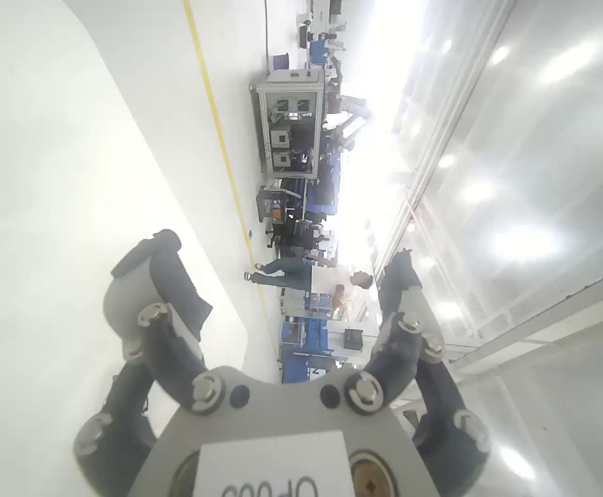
more distant: the surface at (430, 121) or the surface at (80, 246) = The surface at (430, 121)
3D distance between the surface at (430, 121) and the surface at (214, 406) = 704 cm
Euclidean the surface at (80, 246)–the surface at (110, 44) = 133 cm
